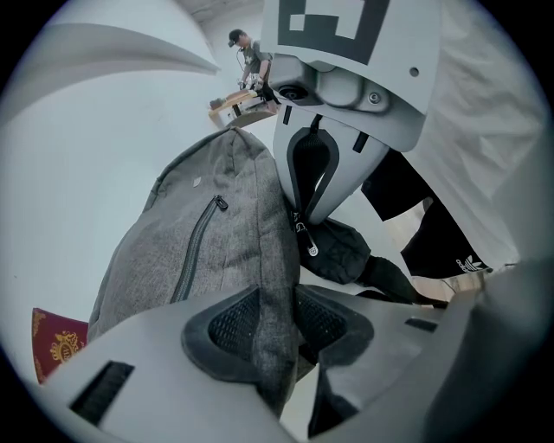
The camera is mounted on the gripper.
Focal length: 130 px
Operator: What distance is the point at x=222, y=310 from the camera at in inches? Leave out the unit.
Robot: 2.4
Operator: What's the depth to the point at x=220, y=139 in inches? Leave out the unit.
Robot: 7.9
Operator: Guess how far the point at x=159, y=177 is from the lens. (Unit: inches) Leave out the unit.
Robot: 9.6
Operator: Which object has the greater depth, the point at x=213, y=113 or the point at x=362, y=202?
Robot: point at x=213, y=113
